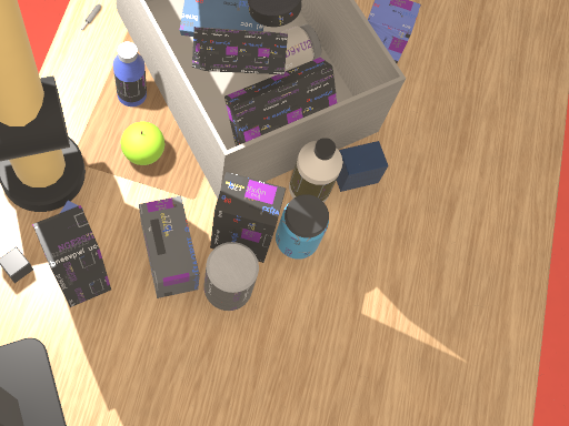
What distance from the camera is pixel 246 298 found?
1.14 meters

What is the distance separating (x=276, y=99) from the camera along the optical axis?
3.977 ft

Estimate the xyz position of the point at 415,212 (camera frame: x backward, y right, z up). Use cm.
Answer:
(-126.9, 21.1, 0.1)

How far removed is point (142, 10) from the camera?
1162 mm

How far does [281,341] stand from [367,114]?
1.225ft

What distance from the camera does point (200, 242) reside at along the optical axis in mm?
1203

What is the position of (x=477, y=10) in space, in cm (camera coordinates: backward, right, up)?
(-143.5, 35.1, 37.0)

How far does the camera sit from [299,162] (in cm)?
115.9

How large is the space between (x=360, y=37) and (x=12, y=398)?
741 millimetres

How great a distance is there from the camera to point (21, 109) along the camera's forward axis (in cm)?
97.1

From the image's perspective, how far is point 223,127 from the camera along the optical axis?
4.195 ft

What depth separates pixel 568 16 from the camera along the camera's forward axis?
145.6 cm

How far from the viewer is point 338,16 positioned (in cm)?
125.7

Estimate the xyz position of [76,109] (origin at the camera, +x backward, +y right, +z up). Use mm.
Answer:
(-1260, -343, 171)
